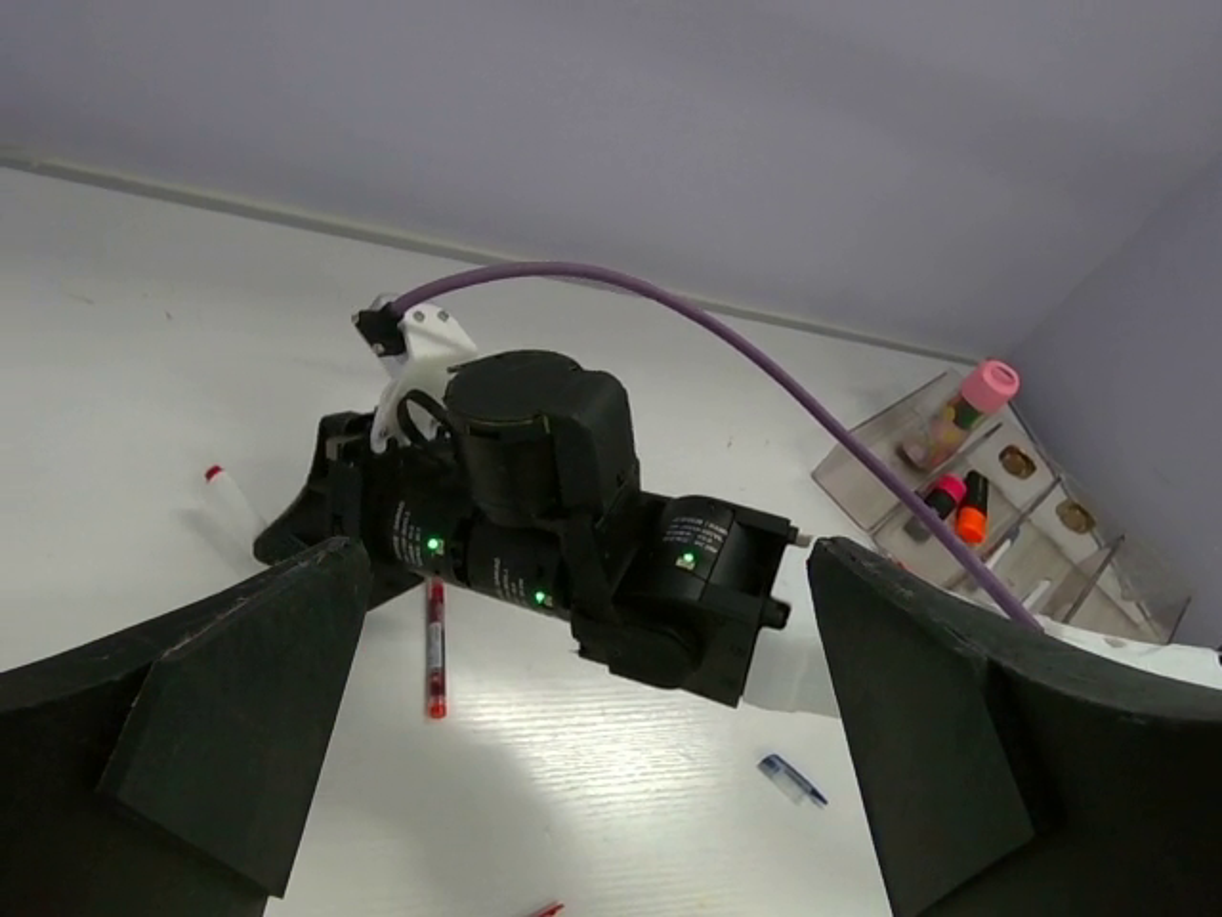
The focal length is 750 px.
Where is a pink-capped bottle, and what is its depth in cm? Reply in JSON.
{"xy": [990, 386], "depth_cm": 68.8}
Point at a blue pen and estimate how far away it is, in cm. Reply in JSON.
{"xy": [783, 774], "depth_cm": 49.6}
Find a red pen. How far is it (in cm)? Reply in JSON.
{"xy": [434, 606], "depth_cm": 47.1}
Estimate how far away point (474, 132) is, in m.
0.67
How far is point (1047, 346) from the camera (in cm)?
97.4
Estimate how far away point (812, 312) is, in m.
0.91
